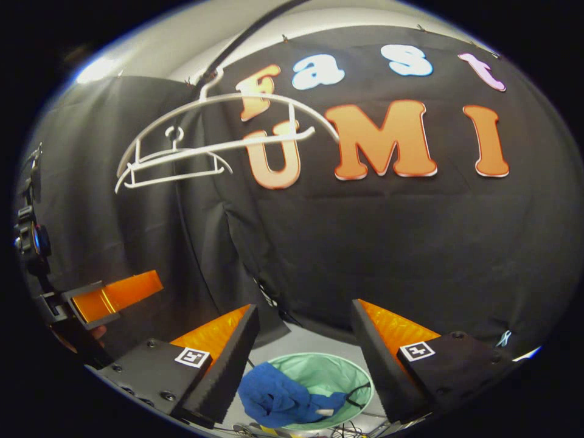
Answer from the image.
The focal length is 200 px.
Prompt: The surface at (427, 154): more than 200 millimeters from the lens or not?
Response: yes

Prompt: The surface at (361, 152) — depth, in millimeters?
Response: around 652 millimeters

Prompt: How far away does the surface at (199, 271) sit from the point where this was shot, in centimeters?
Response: around 91.9 centimeters

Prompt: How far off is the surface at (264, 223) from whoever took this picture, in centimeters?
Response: around 103.3 centimeters

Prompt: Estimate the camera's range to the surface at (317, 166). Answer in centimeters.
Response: around 76.5 centimeters

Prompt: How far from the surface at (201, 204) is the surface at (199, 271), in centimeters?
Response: around 41.6 centimeters

